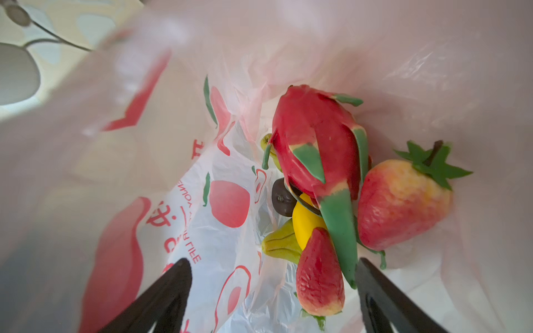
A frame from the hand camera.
Approaching the dragon fruit at (x=314, y=138) to sweep it over to the strawberry at (x=404, y=202): come at it from the left or right, in camera terms?

left

Sweeping left in the camera image, does the gripper travel toward or away from the dragon fruit at (x=314, y=138)?

away from

Which way would a fan aimed from the smaller red fruit at (x=320, y=277) at the strawberry at (x=404, y=202) push the air, right or left as seen by the camera?

right

Rejecting the object shown lower in the frame, which of the dragon fruit at (x=314, y=138) or the smaller red fruit at (x=320, y=277) would be chosen?

the dragon fruit

Discarding the one that sits lower in the picture, which of the smaller red fruit at (x=320, y=277) or the strawberry at (x=404, y=202) is kept?

the strawberry

